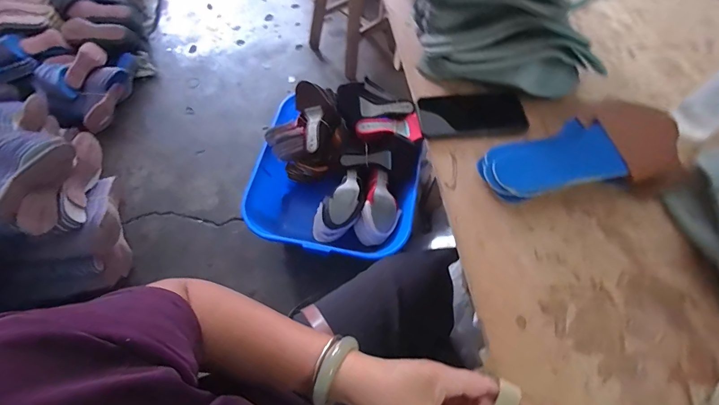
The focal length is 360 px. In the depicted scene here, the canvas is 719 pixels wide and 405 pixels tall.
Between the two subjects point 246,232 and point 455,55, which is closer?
point 455,55

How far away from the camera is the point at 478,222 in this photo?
0.469 metres

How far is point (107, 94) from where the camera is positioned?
4.522ft

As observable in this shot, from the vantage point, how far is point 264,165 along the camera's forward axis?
1.162 meters

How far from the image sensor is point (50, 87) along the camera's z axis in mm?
1271

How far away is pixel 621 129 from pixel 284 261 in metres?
1.011

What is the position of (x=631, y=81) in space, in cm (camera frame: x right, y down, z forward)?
(46.6, -20.7, 61.0)

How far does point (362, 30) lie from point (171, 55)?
0.876m

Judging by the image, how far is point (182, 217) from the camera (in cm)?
123.6

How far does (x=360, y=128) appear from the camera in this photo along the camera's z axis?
116.0 cm

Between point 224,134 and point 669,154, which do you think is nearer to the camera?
point 669,154

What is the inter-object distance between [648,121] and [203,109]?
1.456 meters

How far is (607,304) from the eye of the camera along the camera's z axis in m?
0.426

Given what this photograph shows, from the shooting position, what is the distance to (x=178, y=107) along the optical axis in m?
1.456

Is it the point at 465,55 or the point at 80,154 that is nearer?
the point at 465,55

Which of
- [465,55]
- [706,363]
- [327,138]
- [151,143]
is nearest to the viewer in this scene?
[706,363]

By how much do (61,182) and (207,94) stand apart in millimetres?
762

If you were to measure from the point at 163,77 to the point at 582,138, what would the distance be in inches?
64.79

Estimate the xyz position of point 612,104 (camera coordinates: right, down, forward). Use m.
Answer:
(0.365, -0.141, 0.514)

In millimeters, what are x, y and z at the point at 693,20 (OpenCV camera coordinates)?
(644, -350, 686)

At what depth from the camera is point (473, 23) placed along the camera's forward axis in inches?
22.73

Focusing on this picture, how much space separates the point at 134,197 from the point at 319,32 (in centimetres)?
101.2

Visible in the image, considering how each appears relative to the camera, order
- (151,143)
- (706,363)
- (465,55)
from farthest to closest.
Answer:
(151,143), (465,55), (706,363)
